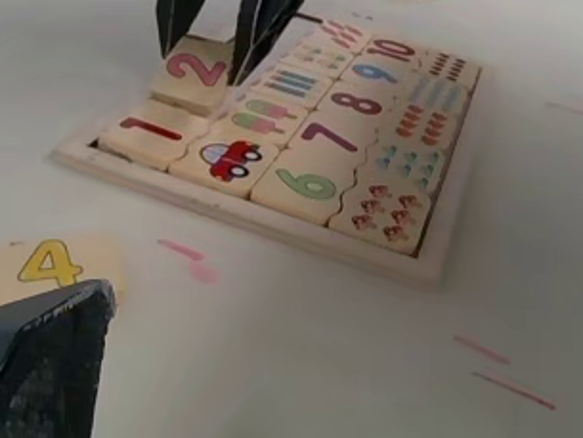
Distance of the spot at pixel (x=455, y=341) relative to the spot at pixel (x=184, y=322)?
[A] 2.9 inches [B] 6.1 inches
Answer: [A] 2.9 inches
What distance is the spot at pixel (x=425, y=305) from the camera at?
[A] 8.5 inches [B] 16.1 inches [C] 30.4 inches
Answer: [A] 8.5 inches
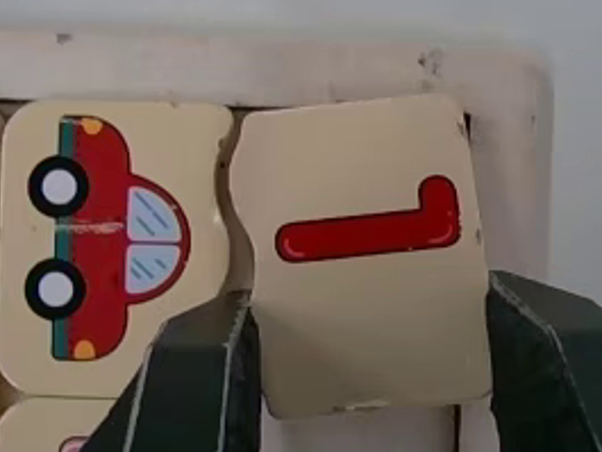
Distance of the spot at pixel (x=507, y=298) relative to the spot at pixel (x=371, y=73)?
[A] 0.6 inches [B] 0.4 inches [C] 0.8 inches [D] 1.3 inches
Answer: [D] 1.3 inches
What distance is the spot at pixel (x=398, y=384) from the camera at?
[A] 3.8 inches [B] 2.2 inches
Answer: [A] 3.8 inches
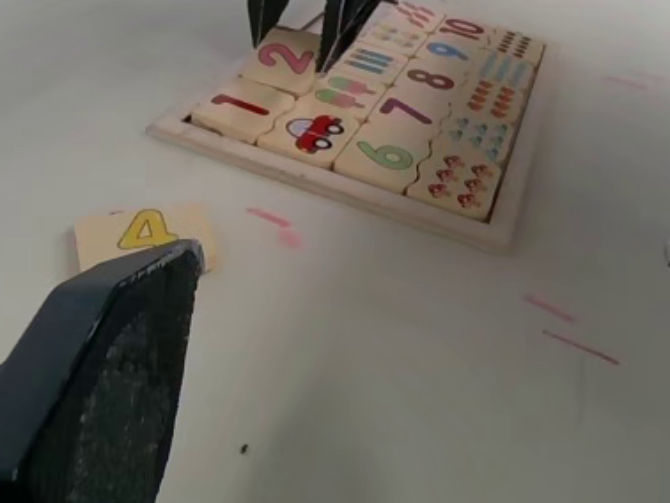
Distance of the spot at pixel (x=334, y=7) relative to the spot at pixel (x=568, y=263)?
[A] 5.6 inches [B] 3.1 inches [C] 10.4 inches
Answer: [A] 5.6 inches
What distance is the spot at pixel (x=323, y=330) from the camera at?
[A] 4.5 inches [B] 2.8 inches [C] 7.2 inches [D] 1.7 inches
Answer: [C] 7.2 inches
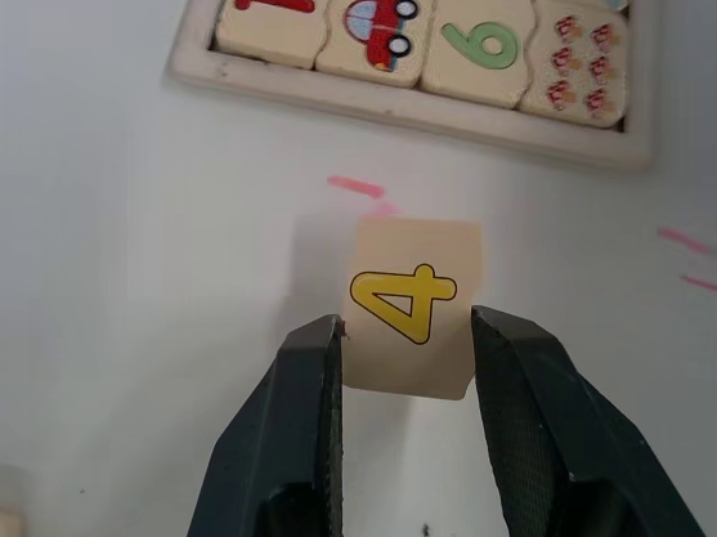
Distance of the spot at pixel (x=197, y=303) relative to the spot at pixel (x=250, y=49)?
[A] 4.5 inches [B] 13.7 inches [C] 2.6 inches [D] 7.9 inches
Answer: [C] 2.6 inches
What distance is the spot at pixel (x=197, y=303) from the camera at?
[A] 3.1 inches [B] 1.4 inches [C] 2.1 inches [D] 4.6 inches
Answer: [D] 4.6 inches
